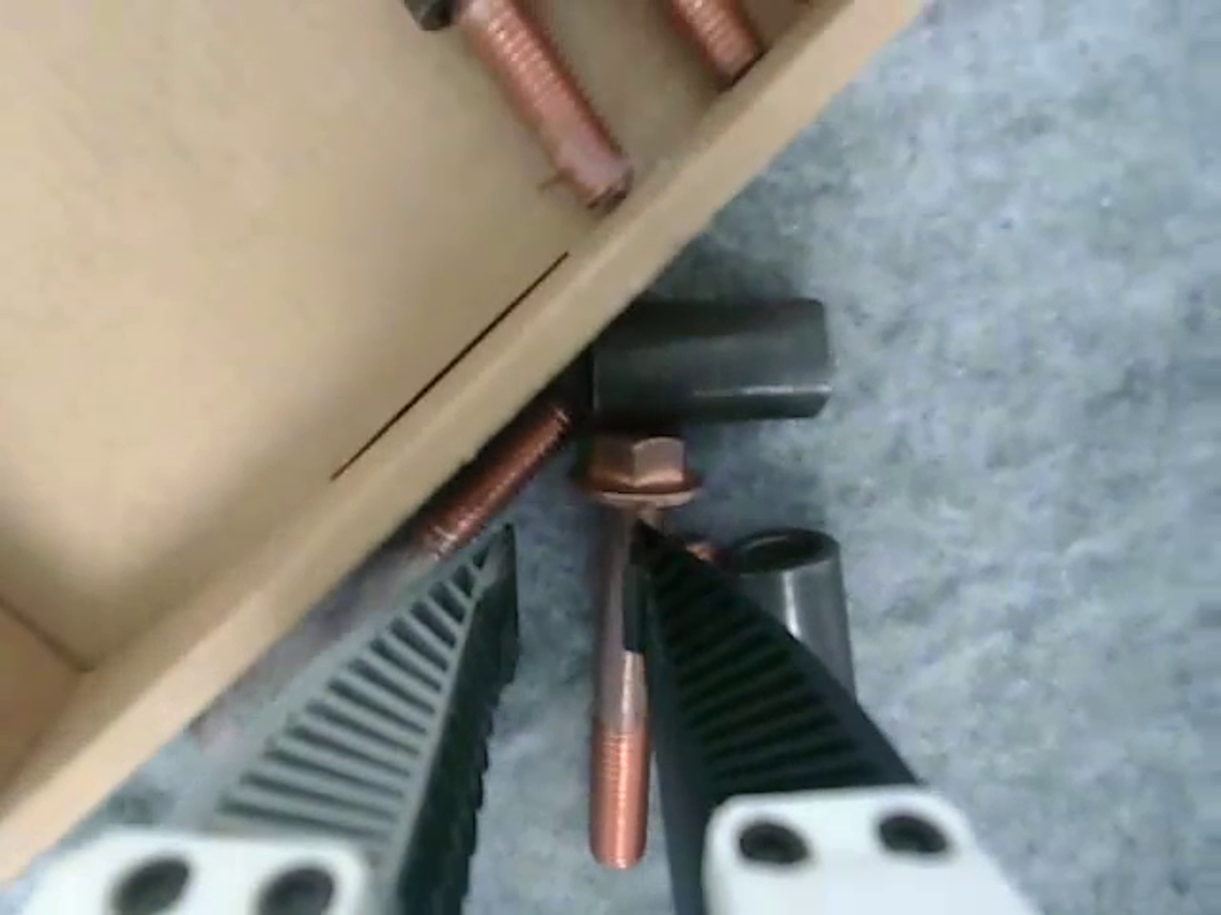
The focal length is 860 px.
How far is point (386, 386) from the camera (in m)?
0.14
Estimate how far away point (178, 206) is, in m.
0.13
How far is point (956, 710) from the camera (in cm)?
15.0
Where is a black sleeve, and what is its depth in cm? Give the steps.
Location: (710, 363)
Edges: (584, 365), (832, 360)
Apparent size = √((832 − 584)² + (365 − 360)²) = 248 px
Physical size ≈ 3.6 cm
Distance = focal length × physical size / apparent size = 860 × 3.6 / 248 = 12.5 cm
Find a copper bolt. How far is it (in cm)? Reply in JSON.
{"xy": [615, 708], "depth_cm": 14.0}
